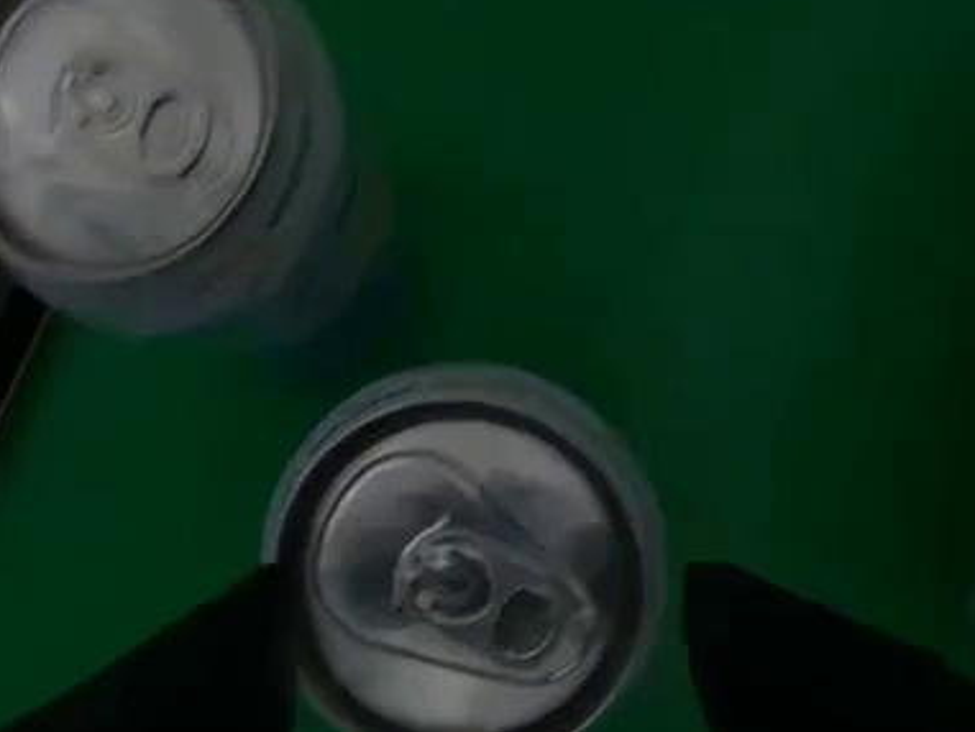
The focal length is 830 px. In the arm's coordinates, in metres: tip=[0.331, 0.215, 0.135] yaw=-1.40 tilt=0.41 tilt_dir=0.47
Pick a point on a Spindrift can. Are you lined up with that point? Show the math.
Spindrift can: at (159, 183)
Where the gripper would land: (484, 604)
Offset right in the picture ≈ -0.047 m
Offset up in the picture ≈ 0.062 m
Picture right, in the arm's axes = (cos(yaw), sin(yaw)) = (cos(-1.40), sin(-1.40)) = (0.170, -0.985)
Picture up, in the arm's axes = (-sin(yaw), cos(yaw)) = (0.985, 0.170)
Move = offset right × picture right + offset up × picture up = -0.047 × (0.170, -0.985) + 0.062 × (0.985, 0.170) = (0.053, 0.057) m
New position = tip + move = (0.331, 0.215) + (0.053, 0.057) = (0.384, 0.272) m
Distance to move = √(0.053² + 0.057²) = 0.078 m
Lined up (within 0.02 m)? 0.078 ≥ 0.02, so no
